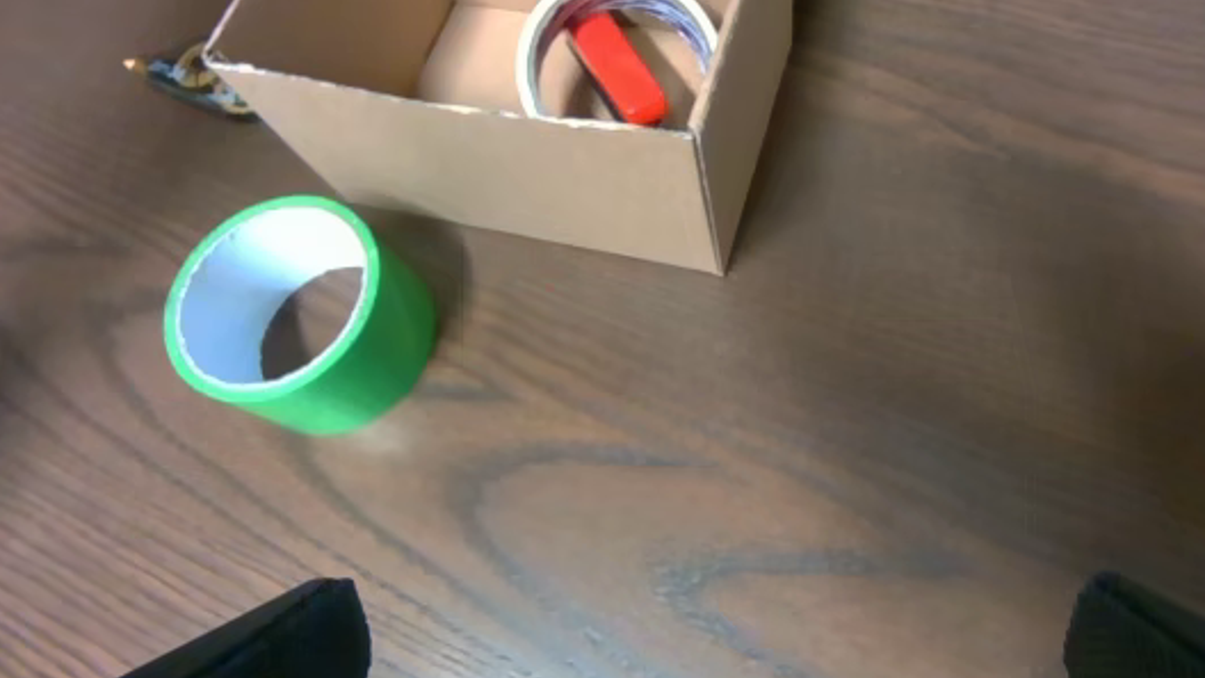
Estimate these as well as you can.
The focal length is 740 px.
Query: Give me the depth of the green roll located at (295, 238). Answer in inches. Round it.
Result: 13
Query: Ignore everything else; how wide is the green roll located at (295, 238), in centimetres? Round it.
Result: 10
